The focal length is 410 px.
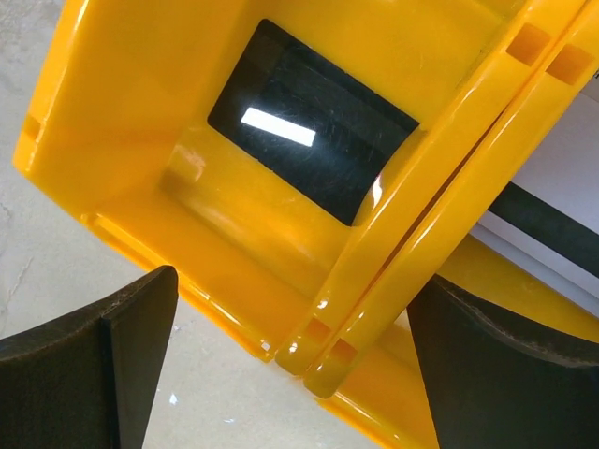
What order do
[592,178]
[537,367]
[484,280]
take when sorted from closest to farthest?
[537,367]
[592,178]
[484,280]

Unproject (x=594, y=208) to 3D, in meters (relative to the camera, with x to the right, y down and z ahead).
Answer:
(0.109, -0.006, 0.150)

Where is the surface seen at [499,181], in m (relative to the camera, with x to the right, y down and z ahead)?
(0.050, -0.011, 0.102)

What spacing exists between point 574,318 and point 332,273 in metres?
0.113

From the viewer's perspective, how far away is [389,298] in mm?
117

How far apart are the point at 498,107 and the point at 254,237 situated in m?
0.125

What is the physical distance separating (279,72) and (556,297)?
0.150m

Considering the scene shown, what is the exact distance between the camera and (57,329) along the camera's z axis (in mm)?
85

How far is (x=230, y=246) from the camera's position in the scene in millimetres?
195

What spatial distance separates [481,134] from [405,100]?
2.83 inches

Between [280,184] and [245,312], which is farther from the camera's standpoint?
[280,184]

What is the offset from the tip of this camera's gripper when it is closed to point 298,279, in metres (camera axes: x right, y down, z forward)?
(0.003, 0.008, 0.043)

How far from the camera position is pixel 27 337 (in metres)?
0.081

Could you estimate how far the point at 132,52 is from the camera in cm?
14.2

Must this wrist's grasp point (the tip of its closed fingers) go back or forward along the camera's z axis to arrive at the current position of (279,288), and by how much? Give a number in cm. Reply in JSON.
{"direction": "forward", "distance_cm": 3.8}

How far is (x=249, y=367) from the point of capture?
22.0cm

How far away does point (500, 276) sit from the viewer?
0.169 meters

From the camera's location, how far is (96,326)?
0.088 meters

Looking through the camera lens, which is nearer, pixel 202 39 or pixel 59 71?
pixel 59 71

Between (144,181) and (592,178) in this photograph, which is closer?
(592,178)

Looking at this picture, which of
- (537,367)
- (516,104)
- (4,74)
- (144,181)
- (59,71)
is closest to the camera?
(537,367)

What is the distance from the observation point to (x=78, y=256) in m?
0.238

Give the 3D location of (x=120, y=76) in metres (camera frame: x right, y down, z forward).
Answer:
(-0.064, -0.053, 0.144)

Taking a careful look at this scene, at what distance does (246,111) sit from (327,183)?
0.049m

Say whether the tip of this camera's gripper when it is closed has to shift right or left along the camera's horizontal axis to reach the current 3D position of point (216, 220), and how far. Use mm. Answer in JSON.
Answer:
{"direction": "left", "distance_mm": 37}

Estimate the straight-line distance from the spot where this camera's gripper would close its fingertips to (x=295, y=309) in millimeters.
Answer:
37

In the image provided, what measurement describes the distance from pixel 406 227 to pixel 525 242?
2.91 inches
